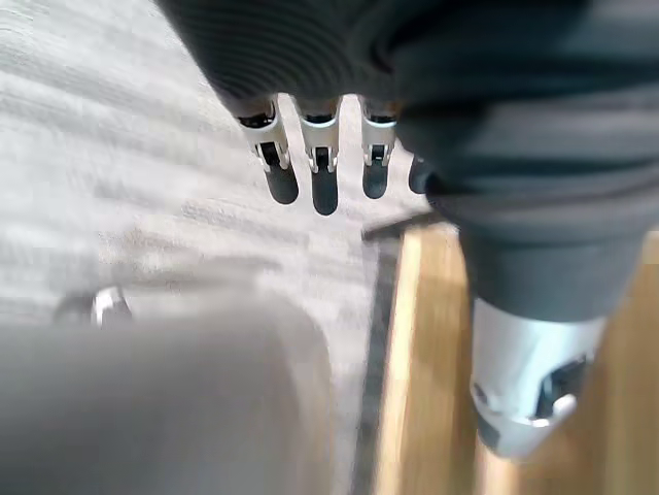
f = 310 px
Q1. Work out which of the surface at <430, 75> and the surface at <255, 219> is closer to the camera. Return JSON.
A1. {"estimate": "surface at <430, 75>"}

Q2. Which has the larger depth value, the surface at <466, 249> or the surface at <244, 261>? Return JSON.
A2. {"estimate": "surface at <244, 261>"}

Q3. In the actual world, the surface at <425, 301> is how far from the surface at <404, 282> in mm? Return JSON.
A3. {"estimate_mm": 47}

